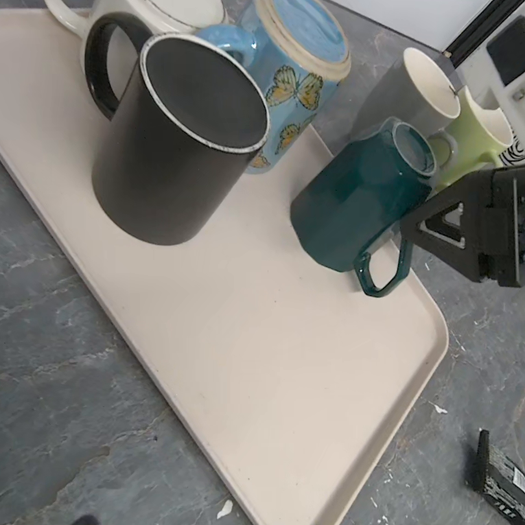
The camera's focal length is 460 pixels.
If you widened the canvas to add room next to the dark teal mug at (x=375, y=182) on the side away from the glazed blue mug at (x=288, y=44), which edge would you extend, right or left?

Right.

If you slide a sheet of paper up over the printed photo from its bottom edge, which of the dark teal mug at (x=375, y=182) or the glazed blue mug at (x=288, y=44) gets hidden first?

The dark teal mug.

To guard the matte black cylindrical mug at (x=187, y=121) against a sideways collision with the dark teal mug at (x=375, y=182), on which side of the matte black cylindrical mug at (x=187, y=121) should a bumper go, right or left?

Right.

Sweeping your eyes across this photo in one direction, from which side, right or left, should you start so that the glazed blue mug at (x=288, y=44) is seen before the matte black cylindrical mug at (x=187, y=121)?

Right.

